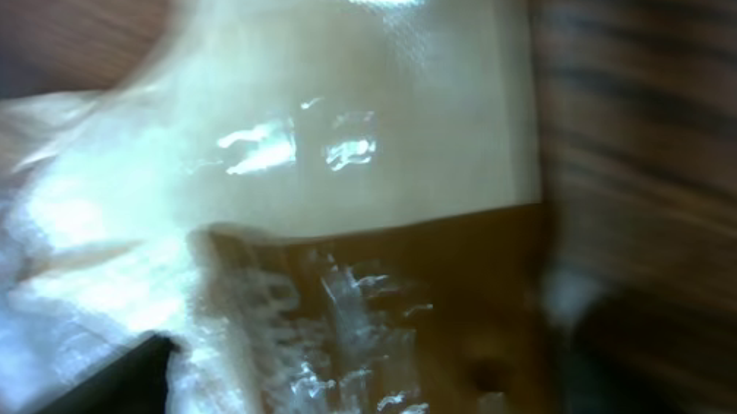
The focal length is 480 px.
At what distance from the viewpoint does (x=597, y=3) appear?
70mm

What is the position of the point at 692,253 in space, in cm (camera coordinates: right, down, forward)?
(5.4, 0.8, 7.8)

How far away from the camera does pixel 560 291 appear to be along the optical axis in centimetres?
9.1

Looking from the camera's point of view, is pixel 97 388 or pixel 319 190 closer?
pixel 97 388

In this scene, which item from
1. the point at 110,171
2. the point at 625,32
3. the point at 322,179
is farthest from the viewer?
the point at 110,171

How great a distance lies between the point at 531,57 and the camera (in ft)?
0.25

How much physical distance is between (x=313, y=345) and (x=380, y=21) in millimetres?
62

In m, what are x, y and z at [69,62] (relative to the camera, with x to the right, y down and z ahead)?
(-0.082, -0.040, 0.130)

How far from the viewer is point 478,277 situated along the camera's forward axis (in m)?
0.09

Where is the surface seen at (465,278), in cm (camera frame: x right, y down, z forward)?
(1.8, 1.3, 8.6)

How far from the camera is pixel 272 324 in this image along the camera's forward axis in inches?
3.68

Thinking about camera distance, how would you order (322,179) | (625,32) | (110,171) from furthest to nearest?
(110,171), (322,179), (625,32)

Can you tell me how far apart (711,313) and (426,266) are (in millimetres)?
49

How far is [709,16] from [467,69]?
3.6cm

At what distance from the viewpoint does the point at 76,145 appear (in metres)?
0.12

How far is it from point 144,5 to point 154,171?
0.04m

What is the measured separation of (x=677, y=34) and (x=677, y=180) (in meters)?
0.02

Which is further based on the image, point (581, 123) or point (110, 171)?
point (110, 171)

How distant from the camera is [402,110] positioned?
0.09 meters

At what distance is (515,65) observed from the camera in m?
0.08

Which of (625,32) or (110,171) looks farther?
(110,171)

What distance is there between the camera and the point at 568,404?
0.09 m

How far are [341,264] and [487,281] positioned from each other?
27mm
